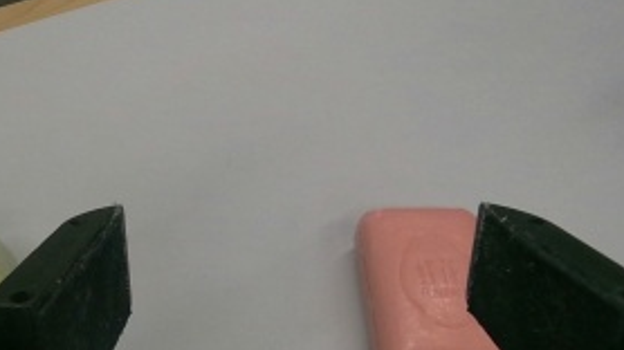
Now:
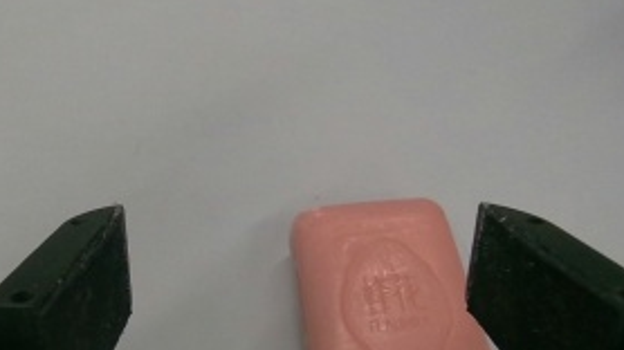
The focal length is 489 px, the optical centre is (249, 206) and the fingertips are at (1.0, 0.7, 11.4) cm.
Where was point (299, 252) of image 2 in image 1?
[365, 240]
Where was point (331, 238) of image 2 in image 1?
[391, 230]
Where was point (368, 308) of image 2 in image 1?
[421, 280]
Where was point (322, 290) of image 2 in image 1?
[384, 266]
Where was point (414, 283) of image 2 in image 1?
[454, 265]
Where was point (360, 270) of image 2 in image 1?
[415, 253]
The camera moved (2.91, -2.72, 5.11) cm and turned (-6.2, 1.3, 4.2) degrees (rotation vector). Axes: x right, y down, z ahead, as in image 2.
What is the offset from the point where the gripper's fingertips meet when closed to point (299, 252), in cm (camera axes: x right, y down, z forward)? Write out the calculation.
Match in image 1: (365, 240)
Lens distortion: small
Without the rotation = (365, 240) rotated by (6.2, -1.3, -4.2) degrees = (353, 179)
Shift in y = 179 - 252 = -73 px
Pixels from centre = 179 - 206 = -27 px
Depth = (focal length * move down - pixels from centre * move ahead) / shift = (489 * (-2.72) - (-27) * 5.11) / (-73) = (-1330.08 - (-137.97)) / (-73) = -1192.11 / (-73) = 16.3 cm
Right of the camera = (x - centre x) * depth / focal length = (299 - 249) * 16.3 / 489 = 1.7 cm
Down from the camera = (y - centre y) * depth / focal length = (252 - 206) * 16.3 / 489 = 1.5 cm
From the fingertips = (right, down, depth) - fingertips = (1.7, 1.5, 16.3) - (1.0, 0.7, 11.4) = (0.7, 0.8, 4.9) cm
Between the fingers? no
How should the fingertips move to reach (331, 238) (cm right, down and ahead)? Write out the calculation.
Match in image 1: (391, 230)
Lens distortion: small
Without the rotation = (391, 230) rotated by (6.2, -1.3, -4.2) degrees = (379, 167)
Shift in y = 167 - 238 = -71 px
Pixels from centre = 167 - 206 = -39 px
Depth = (focal length * move down - pixels from centre * move ahead) / shift = (489 * (-2.72) - (-39) * 5.11) / (-71) = (-1330.08 - (-199.29)) / (-71) = -1130.79 / (-71) = 15.9 cm
Right of the camera = (x - centre x) * depth / focal length = (331 - 249) * 15.9 / 489 = 2.7 cm
Down from the camera = (y - centre y) * depth / focal length = (238 - 206) * 15.9 / 489 = 1.0 cm
From the fingertips = (right, down, depth) - fingertips = (2.7, 1.0, 15.9) - (1.0, 0.7, 11.4) = (1.7, 0.3, 4.5) cm
Between the fingers? no
